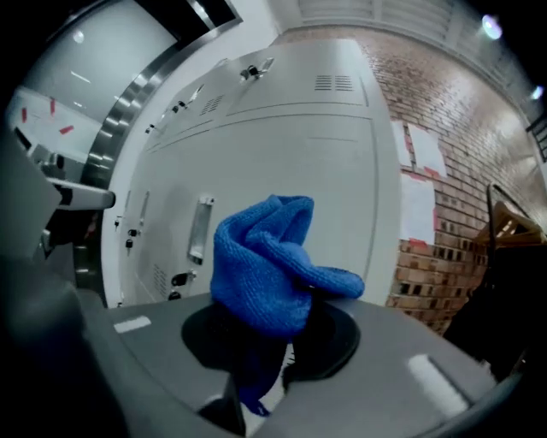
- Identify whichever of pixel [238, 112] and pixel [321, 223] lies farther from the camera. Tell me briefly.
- Pixel [238, 112], by depth.
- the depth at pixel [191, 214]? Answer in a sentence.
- I'd say 19.5 cm.
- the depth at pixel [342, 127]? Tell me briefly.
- Depth: 13.7 cm.
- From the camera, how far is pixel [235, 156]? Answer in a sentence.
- Pixel [235, 156] sits about 18.3 cm away.
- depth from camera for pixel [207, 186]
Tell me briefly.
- Looks like 19.2 cm.
